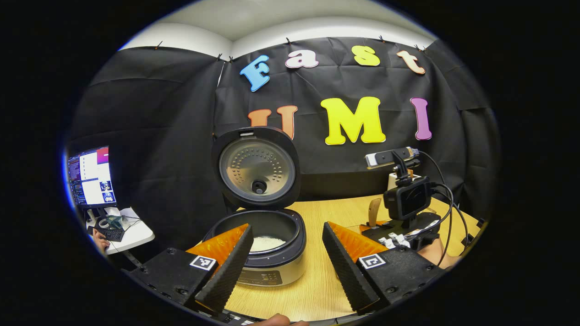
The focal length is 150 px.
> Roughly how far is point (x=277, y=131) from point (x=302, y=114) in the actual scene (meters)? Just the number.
0.560
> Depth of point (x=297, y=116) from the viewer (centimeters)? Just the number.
80.8
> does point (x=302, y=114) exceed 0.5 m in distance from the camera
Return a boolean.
true
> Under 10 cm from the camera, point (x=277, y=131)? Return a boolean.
false
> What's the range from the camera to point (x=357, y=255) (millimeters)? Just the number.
72
